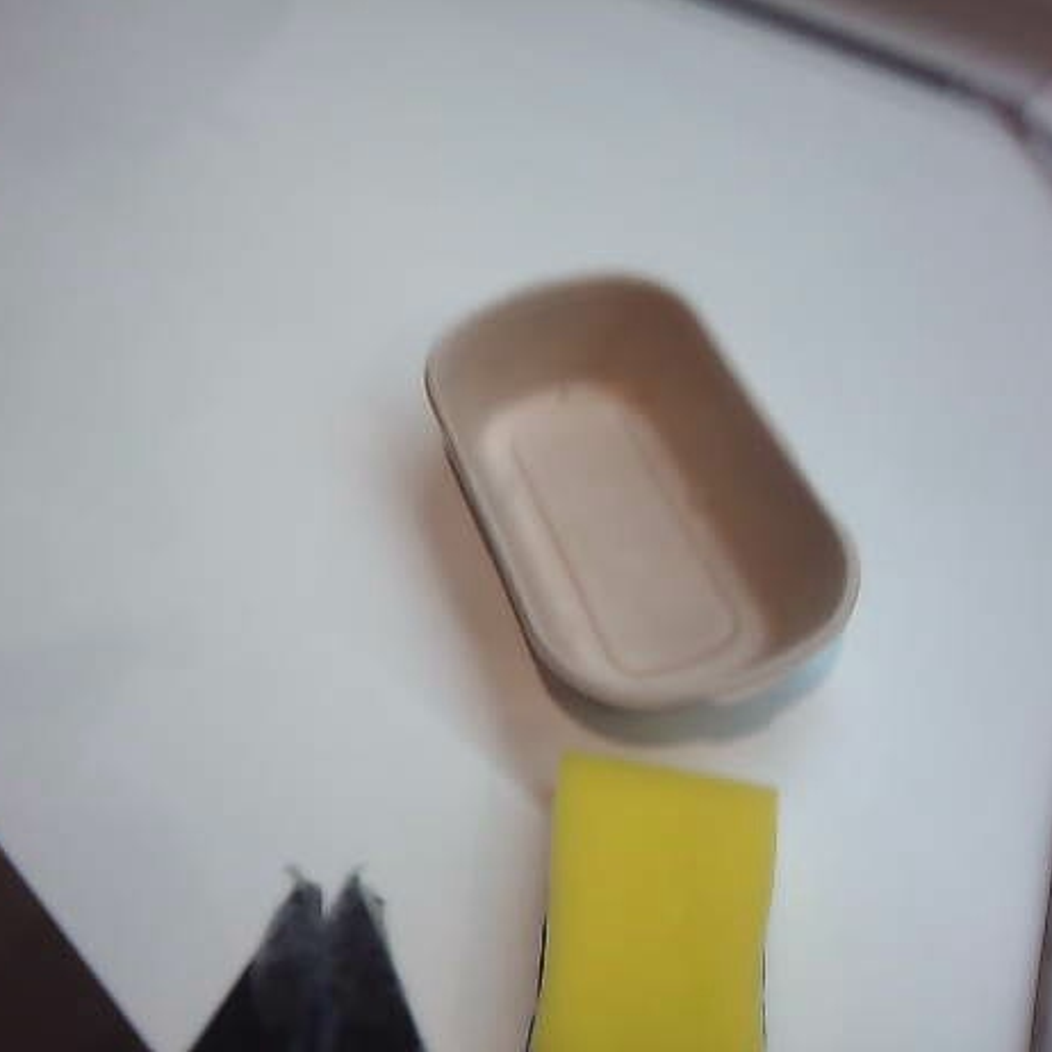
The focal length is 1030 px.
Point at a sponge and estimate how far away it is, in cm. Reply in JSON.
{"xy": [656, 907], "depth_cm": 30.2}
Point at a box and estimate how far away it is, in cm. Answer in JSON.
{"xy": [647, 495], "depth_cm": 41.6}
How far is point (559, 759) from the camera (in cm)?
36.3
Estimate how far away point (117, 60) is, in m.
0.662
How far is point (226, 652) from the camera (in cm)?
40.8
